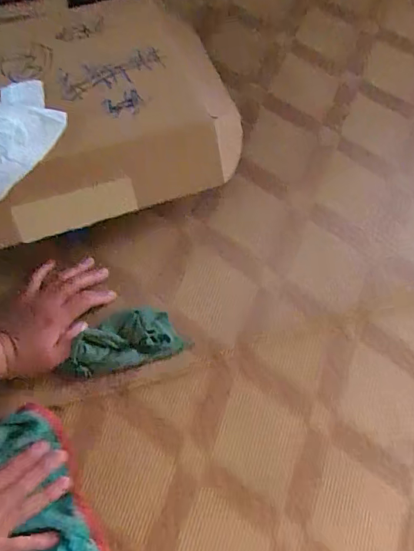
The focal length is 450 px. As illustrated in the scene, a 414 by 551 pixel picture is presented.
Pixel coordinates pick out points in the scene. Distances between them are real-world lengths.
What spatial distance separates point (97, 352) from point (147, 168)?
0.219 meters

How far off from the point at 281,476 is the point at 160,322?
212 millimetres

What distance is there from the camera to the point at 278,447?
1.674ft

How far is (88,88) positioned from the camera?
21.43 inches

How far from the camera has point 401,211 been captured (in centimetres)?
62.5

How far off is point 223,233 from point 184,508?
1.068ft

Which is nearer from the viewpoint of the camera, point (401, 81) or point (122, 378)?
point (122, 378)

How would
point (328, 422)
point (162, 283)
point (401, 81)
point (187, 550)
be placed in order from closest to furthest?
point (187, 550) → point (328, 422) → point (162, 283) → point (401, 81)

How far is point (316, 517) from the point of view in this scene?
19.28 inches

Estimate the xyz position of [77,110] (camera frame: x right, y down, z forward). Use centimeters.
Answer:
(-15.5, -19.9, 52.6)

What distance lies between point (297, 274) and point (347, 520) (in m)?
0.273

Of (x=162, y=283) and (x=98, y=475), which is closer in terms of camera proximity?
(x=98, y=475)

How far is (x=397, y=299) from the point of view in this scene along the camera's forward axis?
56.8 centimetres

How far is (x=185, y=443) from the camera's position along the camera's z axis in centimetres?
50.5

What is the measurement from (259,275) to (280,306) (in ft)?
0.160

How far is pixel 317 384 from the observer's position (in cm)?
53.3

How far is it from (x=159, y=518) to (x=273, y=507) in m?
0.121

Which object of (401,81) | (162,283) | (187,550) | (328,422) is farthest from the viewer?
(401,81)

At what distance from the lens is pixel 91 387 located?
504mm

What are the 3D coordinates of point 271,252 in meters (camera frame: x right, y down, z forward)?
(0.084, -0.030, 0.594)

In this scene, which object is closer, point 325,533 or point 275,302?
point 325,533

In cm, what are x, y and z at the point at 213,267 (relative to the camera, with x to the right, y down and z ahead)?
(0.7, -1.1, 58.5)

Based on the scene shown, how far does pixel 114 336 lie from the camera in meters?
0.516
